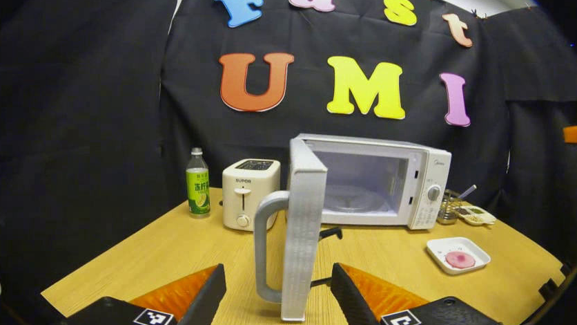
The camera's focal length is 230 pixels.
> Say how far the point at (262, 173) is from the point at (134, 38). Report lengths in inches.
32.6 inches.
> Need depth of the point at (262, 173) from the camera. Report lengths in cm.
48.9 centimeters.
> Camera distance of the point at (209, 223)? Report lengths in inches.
20.4 inches.
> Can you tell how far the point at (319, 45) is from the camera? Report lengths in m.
0.831 meters.
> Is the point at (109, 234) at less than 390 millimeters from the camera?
No.
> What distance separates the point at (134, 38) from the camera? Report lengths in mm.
586 millimeters.
